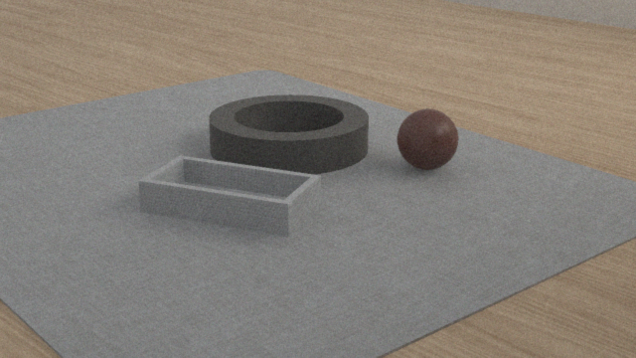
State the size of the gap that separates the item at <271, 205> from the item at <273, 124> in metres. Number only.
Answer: 0.036
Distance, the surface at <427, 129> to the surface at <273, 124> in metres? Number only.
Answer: 0.139
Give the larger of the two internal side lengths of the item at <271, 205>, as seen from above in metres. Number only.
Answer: 0.084
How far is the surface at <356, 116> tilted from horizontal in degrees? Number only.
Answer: 0
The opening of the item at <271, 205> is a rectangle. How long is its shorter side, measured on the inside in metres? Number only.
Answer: 0.038
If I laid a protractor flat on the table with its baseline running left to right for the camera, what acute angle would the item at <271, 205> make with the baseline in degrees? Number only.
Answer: 22
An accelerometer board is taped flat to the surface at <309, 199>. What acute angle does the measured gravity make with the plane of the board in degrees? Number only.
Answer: 0
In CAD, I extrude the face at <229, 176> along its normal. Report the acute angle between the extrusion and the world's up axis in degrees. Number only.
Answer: 90
